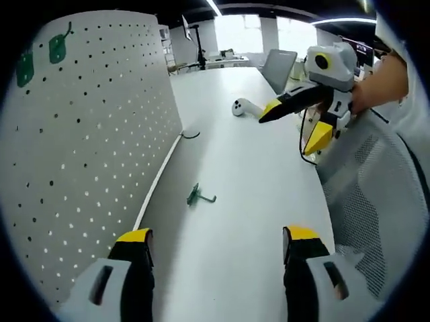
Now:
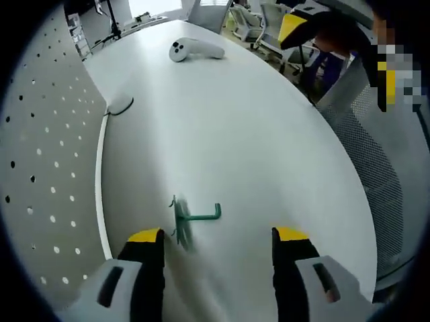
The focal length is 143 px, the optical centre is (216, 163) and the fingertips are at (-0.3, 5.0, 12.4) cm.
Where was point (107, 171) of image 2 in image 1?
[167, 171]
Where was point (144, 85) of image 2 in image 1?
[209, 125]
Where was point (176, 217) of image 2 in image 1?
[192, 192]
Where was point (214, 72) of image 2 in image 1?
[255, 132]
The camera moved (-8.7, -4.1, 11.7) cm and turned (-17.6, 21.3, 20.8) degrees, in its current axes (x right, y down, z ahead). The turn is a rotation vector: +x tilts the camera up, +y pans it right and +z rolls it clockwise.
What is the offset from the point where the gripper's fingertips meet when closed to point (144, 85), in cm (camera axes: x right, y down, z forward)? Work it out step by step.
Same point in image 1: (209, 125)
Lens distortion: too large to triangulate
Depth: about 22.2 cm
Right of the camera: about -14.3 cm
Down from the camera: about -15.4 cm
Offset = (right, down, depth) - fingertips = (-14.3, -15.4, 22.2) - (-0.3, 5.0, 12.4) = (-14.0, -20.4, 9.8) cm
Is that point where the fingertips would close? no
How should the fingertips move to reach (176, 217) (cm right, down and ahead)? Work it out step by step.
Same point in image 1: (192, 192)
Lens distortion: small
With the camera's turn undone = (192, 192) rotated by (17.6, -21.3, -20.8) degrees = (139, 167)
Disparity in y = 167 - 217 = -50 px
Pixels from centre = 167 - 163 = 4 px
Depth = (focal length * move down - pixels from centre * move ahead) / disparity = (143 * (-4.1) - 4 * 11.7) / (-50) = (-586.3 - 46.8) / (-50) = -633.1 / (-50) = 12.7 cm
Right of the camera: about -3.9 cm
Down from the camera: about 5.2 cm
Offset = (right, down, depth) - fingertips = (-3.9, 5.2, 12.7) - (-0.3, 5.0, 12.4) = (-3.6, 0.2, 0.3) cm
Is that point where the fingertips would close? maybe
